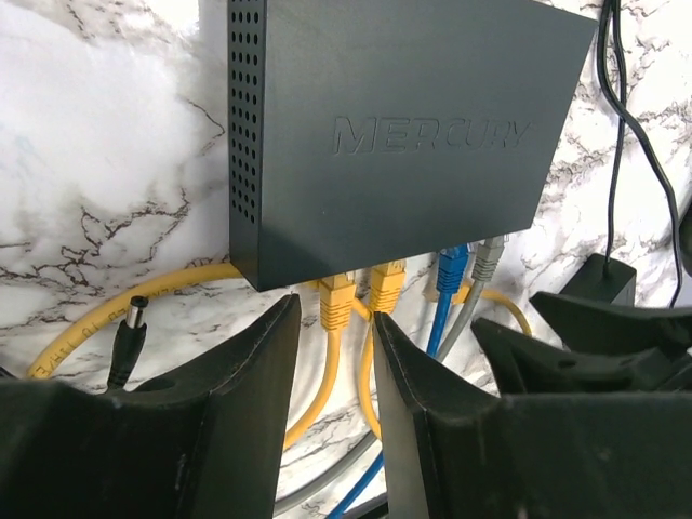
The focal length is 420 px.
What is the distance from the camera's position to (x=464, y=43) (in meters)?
0.144

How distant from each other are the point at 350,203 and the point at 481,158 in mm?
67

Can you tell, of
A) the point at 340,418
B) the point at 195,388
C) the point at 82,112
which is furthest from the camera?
the point at 340,418

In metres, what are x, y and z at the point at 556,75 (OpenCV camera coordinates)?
(0.090, -0.082, 0.181)

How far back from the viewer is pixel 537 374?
230mm

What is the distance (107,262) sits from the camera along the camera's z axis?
0.428 feet

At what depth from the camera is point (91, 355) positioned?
141 mm

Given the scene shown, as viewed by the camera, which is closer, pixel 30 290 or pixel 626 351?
pixel 30 290

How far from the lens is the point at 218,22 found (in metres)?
0.120

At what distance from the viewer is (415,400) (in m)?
0.075

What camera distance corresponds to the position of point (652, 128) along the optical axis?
324 millimetres

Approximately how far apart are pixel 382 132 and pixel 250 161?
4.5 cm

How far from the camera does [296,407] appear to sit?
21.5 cm

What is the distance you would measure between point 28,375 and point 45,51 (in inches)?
3.72

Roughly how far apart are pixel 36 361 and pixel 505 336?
0.228 meters

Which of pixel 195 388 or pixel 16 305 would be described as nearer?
pixel 195 388

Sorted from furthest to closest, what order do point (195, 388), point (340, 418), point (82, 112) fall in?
1. point (340, 418)
2. point (82, 112)
3. point (195, 388)

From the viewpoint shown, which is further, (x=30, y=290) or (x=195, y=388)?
(x=30, y=290)

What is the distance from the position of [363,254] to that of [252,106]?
0.066m

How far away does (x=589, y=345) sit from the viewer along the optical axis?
0.278m

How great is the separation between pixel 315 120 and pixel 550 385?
188mm

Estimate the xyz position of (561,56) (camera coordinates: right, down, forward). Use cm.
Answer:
(9.0, -8.8, 17.8)

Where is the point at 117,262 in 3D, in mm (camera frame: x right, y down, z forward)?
(-73, -1, 132)
